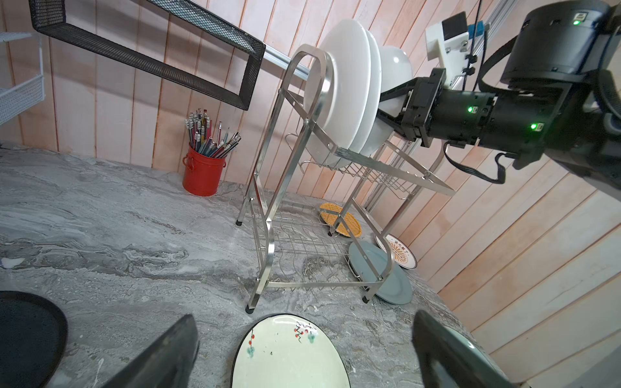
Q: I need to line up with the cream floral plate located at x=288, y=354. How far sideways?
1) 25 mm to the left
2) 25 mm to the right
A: 1
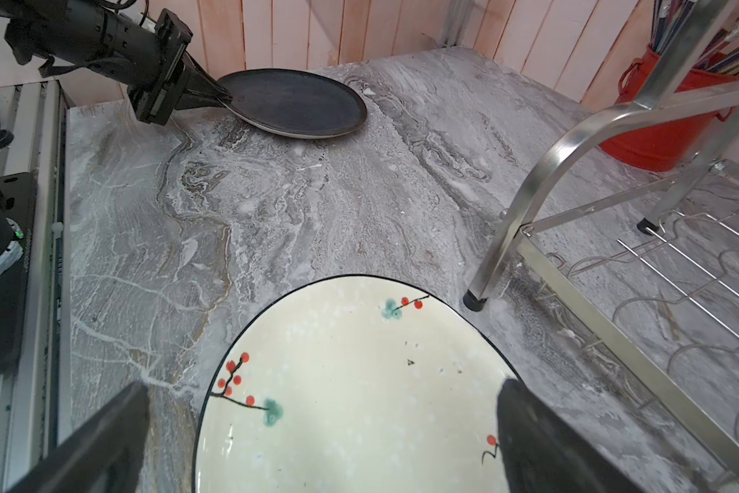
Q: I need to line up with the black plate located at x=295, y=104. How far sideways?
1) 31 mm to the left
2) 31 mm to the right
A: 1
